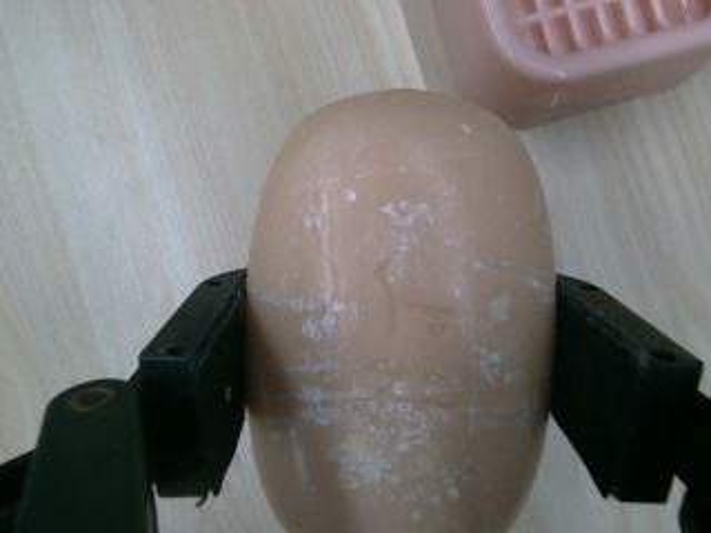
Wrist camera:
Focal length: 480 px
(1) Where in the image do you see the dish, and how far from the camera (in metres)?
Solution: (596, 45), 0.133 m
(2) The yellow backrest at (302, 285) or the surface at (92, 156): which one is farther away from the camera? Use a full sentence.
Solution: This image doesn't seem to have a yellow backrest in it.
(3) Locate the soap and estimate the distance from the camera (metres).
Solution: (398, 312), 0.071 m
